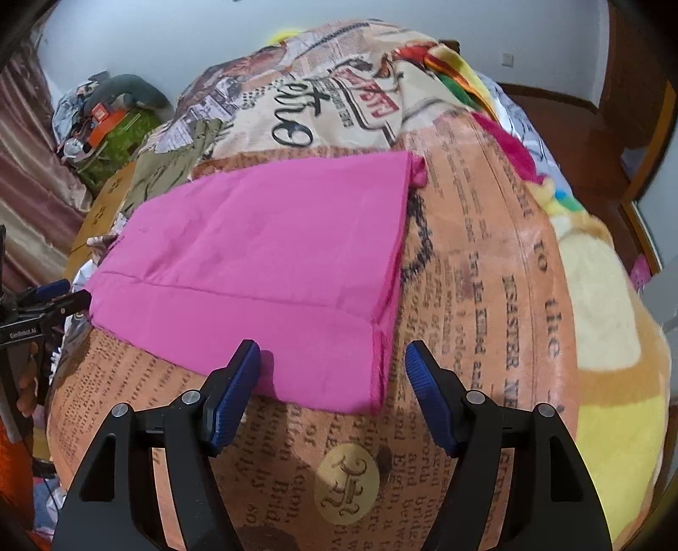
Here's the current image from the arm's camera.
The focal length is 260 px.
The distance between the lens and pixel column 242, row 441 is 4 inches.
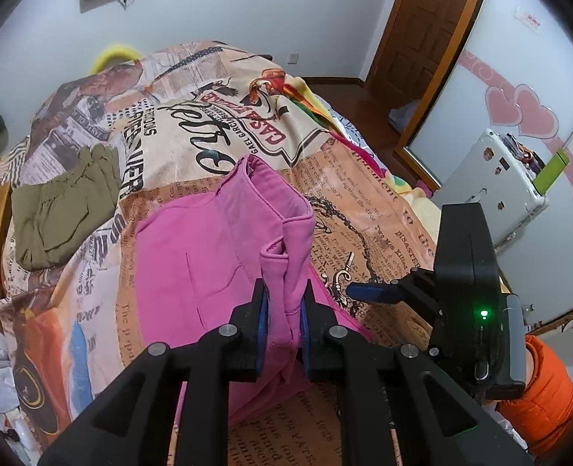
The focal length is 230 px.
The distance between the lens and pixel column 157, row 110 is 15 inches.
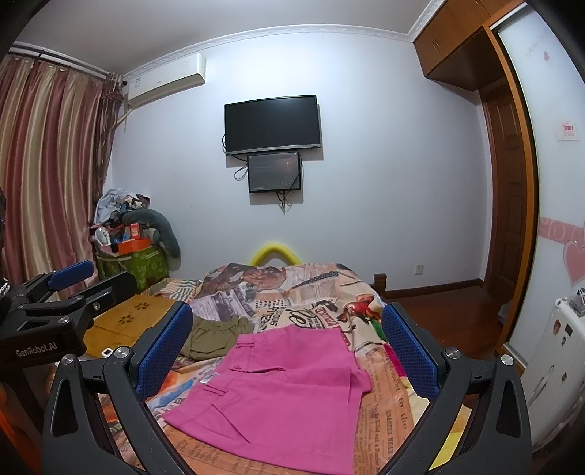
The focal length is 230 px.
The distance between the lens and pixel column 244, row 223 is 69 inches.
